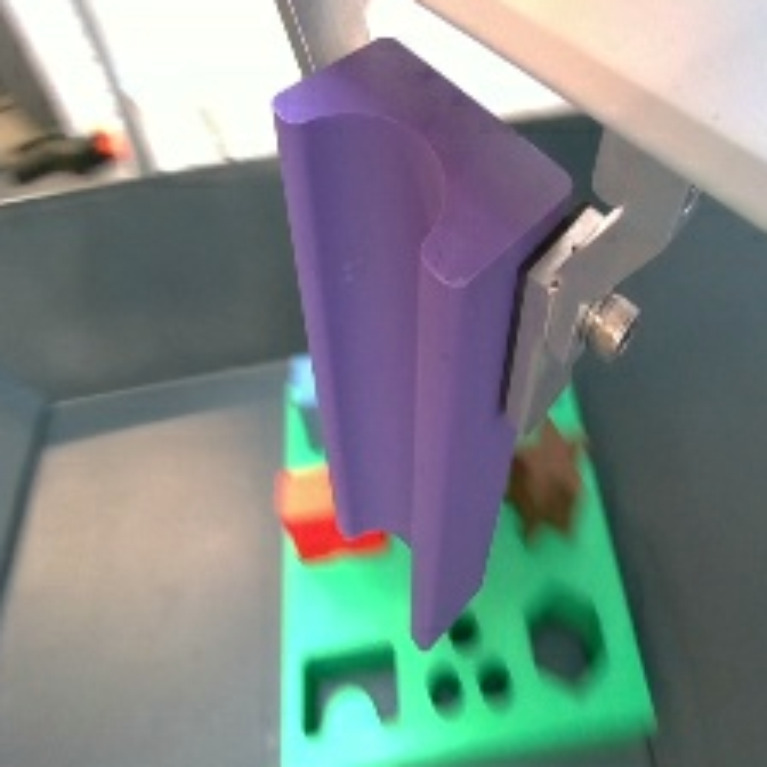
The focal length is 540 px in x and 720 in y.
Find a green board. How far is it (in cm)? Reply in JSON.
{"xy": [546, 655], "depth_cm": 38.3}
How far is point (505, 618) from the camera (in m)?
0.354
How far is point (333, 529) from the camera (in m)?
0.353
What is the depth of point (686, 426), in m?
0.381
